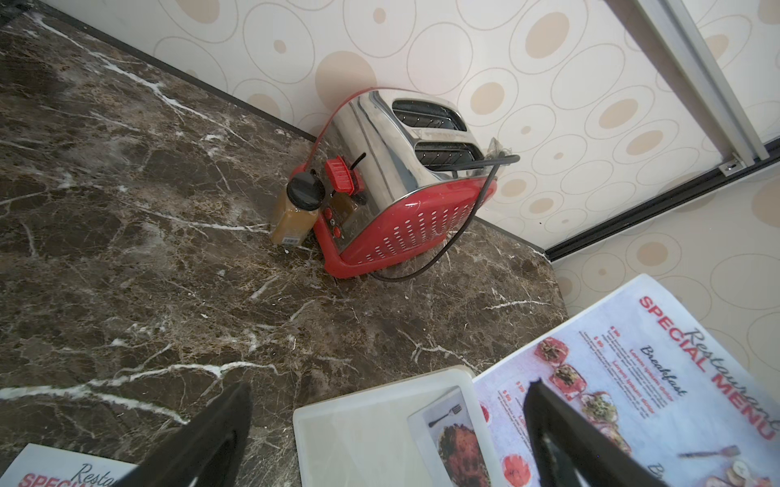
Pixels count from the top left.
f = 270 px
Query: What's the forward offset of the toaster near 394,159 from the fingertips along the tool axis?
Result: About 24.9 cm.
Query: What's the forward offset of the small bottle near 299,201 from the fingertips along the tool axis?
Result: About 23.6 cm.
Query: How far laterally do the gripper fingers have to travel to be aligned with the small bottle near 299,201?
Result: 9.9 cm to the left.
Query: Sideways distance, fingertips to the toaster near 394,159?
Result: 0.9 cm to the right.
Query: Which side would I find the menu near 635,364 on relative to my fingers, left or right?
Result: Right.
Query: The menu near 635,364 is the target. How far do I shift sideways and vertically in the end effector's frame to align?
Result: 15.8 cm to the right, then 5.5 cm down.
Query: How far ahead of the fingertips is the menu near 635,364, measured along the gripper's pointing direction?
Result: About 6.0 cm.
